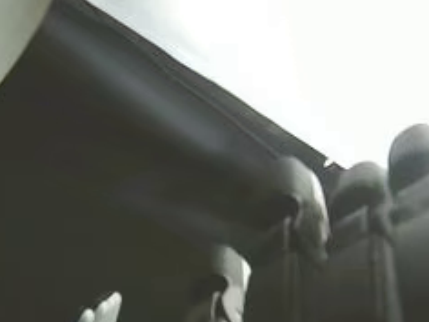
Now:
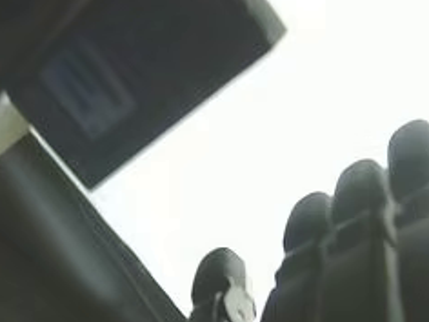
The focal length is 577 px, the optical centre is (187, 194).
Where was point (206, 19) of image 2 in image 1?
out of view
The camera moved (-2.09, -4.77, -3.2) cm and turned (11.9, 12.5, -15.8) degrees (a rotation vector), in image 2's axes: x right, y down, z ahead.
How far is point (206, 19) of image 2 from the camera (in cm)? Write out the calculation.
In image 1: out of view, so can't triangulate
Depth ≈ 19.7 cm
